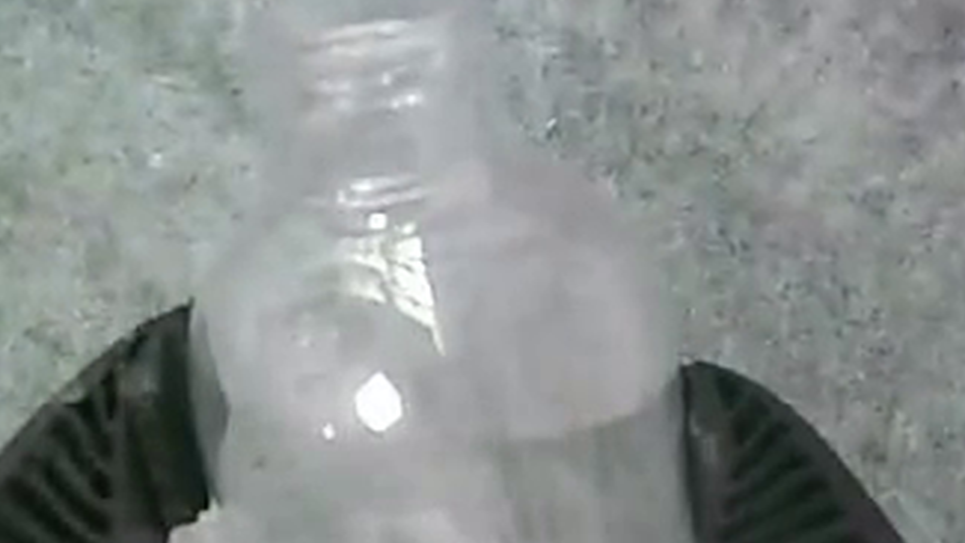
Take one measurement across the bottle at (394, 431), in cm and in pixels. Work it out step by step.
Physical size ~ 4.5 cm
Endpoints: (206, 444), (677, 412)
Apparent size = sqrt((677 - 206)**2 + (444 - 412)**2) = 472 px
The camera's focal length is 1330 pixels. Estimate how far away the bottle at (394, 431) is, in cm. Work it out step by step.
Distance from the camera = focal length * physical size / apparent size = 1330 * 4.5 / 472 = 12.7 cm
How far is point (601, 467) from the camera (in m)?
0.127
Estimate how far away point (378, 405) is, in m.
0.126
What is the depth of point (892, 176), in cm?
18.4
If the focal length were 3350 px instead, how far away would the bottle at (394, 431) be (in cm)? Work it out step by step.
Distance from the camera = focal length * physical size / apparent size = 3350 * 4.5 / 472 = 31.9 cm
